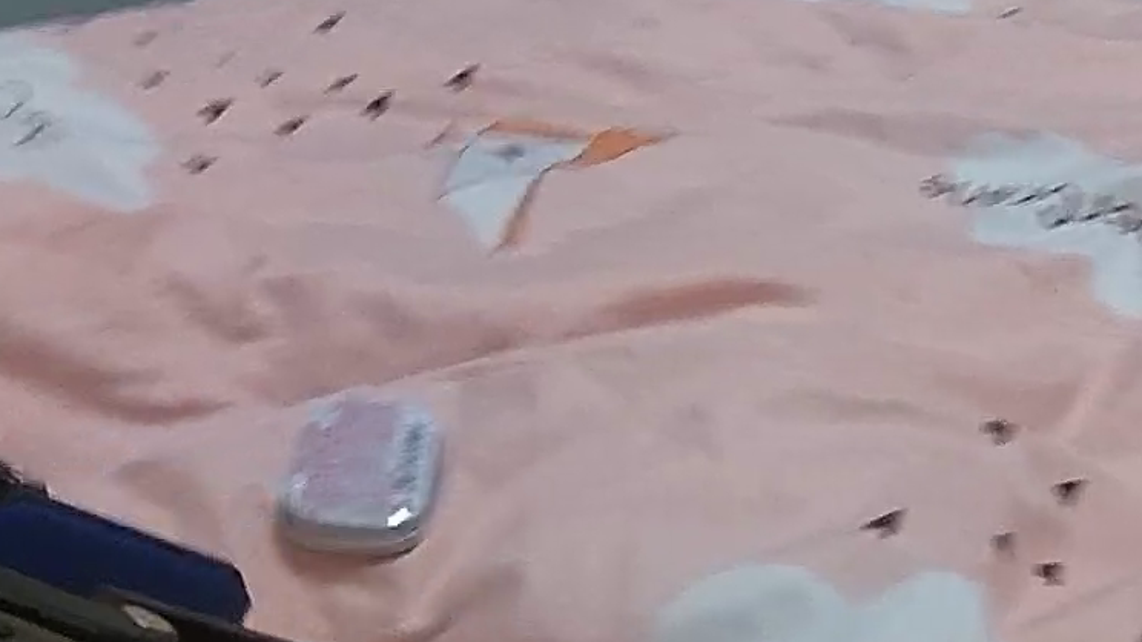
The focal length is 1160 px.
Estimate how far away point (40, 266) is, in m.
0.37
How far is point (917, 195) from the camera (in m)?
0.58
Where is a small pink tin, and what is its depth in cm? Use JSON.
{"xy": [359, 476], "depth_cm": 36.3}
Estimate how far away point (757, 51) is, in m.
0.64
